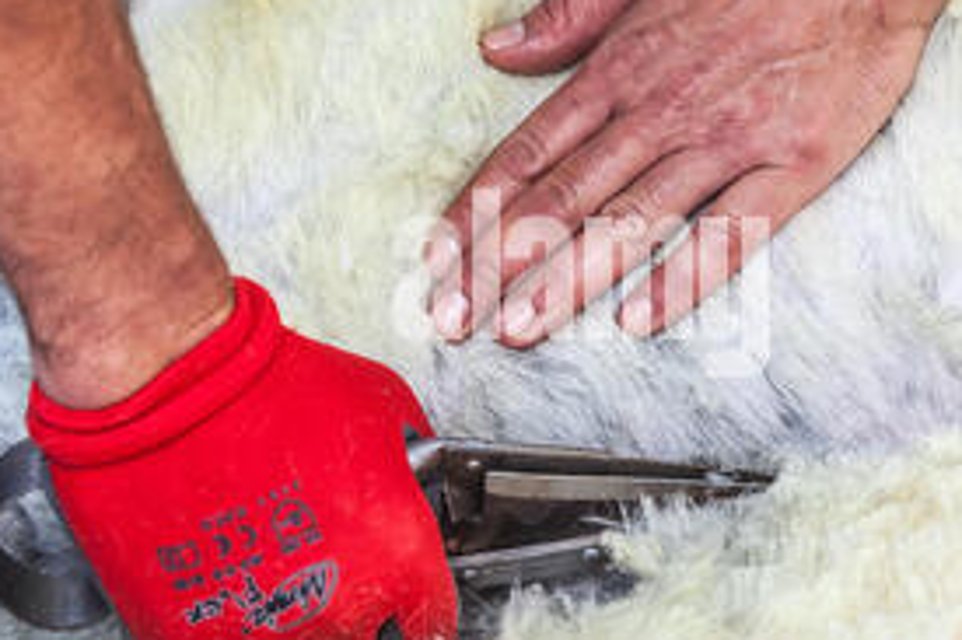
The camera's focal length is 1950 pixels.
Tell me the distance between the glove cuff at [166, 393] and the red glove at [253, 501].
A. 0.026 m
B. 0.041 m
B
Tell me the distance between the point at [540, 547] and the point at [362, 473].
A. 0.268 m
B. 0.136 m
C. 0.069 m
C
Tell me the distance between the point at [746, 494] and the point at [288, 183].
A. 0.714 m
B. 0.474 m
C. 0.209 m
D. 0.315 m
C
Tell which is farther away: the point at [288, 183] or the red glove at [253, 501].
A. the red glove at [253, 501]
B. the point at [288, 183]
B
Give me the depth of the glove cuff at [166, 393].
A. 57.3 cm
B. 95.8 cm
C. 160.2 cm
A
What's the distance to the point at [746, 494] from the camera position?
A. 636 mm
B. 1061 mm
A
